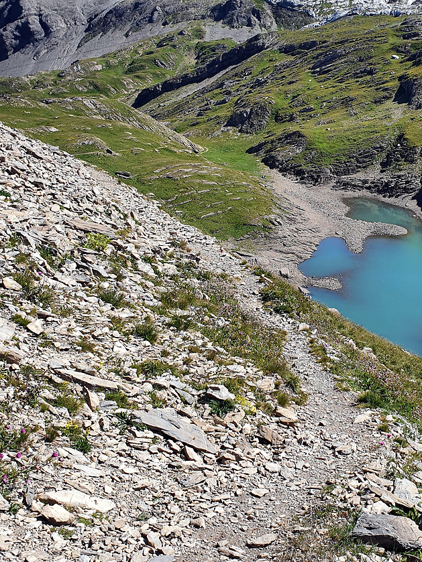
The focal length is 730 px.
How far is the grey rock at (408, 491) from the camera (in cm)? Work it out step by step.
Opposite edges: (393, 486), (421, 498)
Actual span ≈ 15.9 cm
Span in pixels = √((421 - 393)² + (498 - 486)²) = 30 px
Depth = focal length · actual span / span in pixels = 730 · 15.9 / 30 = 386.9 cm
